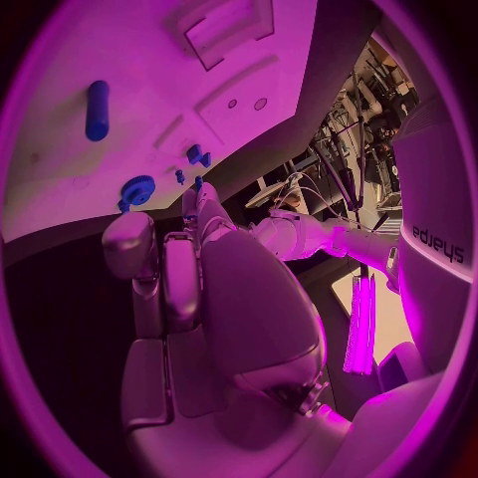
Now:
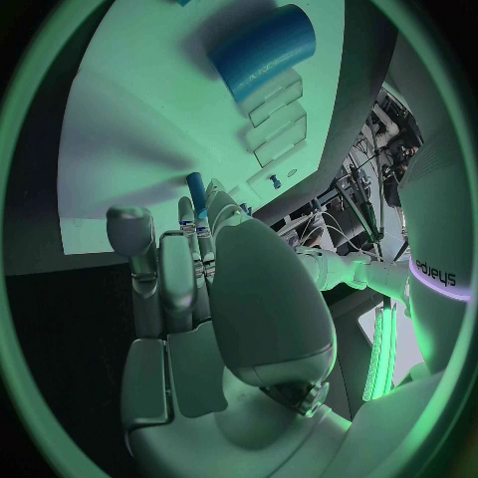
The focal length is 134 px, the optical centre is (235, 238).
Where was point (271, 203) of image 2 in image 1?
[238, 154]
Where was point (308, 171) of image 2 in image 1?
[282, 112]
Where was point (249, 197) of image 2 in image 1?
[203, 136]
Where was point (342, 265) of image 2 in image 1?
[320, 231]
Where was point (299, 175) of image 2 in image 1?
[270, 113]
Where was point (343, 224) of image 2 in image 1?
[319, 192]
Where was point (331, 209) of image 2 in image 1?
[307, 177]
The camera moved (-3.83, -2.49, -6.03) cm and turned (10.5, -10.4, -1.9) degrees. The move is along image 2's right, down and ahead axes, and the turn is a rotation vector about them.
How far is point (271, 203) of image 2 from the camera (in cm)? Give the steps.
In image 1: (238, 154)
Lens distortion: too large to triangulate
Depth ≈ 38.6 cm
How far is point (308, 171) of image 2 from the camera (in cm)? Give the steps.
In image 1: (282, 112)
Lens distortion: too large to triangulate
Depth ≈ 28.5 cm
